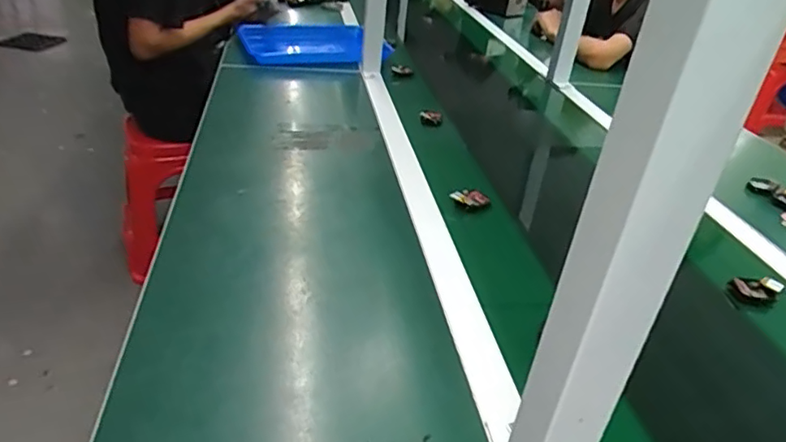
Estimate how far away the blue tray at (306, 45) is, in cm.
130.6
